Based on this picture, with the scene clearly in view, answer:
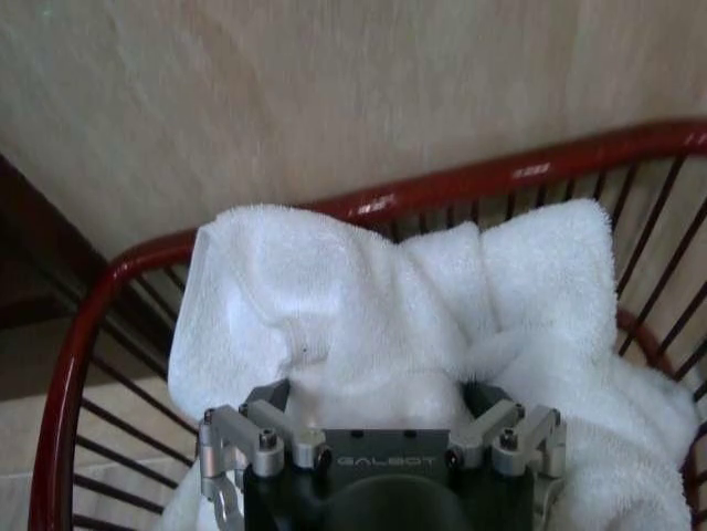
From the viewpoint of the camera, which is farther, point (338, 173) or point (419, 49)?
point (338, 173)

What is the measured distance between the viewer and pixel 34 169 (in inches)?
8.27

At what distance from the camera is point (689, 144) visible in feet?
0.62

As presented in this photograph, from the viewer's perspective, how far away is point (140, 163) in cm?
20.8

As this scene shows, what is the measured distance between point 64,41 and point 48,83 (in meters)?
0.02

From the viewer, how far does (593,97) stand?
0.19 meters

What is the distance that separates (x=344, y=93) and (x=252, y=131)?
0.176 ft

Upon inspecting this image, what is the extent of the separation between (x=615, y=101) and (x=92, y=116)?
279 millimetres

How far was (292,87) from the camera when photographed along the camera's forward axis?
184 millimetres

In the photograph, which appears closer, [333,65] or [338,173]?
[333,65]

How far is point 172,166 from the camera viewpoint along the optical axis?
209 mm

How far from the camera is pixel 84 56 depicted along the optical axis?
0.568 feet

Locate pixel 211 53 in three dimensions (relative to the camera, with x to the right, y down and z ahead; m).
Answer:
(-0.071, -0.079, 0.173)

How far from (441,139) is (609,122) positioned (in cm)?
9.1

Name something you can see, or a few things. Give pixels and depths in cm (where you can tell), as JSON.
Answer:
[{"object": "towel", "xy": [365, 300]}, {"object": "hamper", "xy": [365, 204], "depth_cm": 21.1}]

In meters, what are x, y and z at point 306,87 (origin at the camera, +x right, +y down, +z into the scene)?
(-0.027, -0.070, 0.184)

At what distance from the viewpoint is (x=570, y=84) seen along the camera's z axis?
184mm
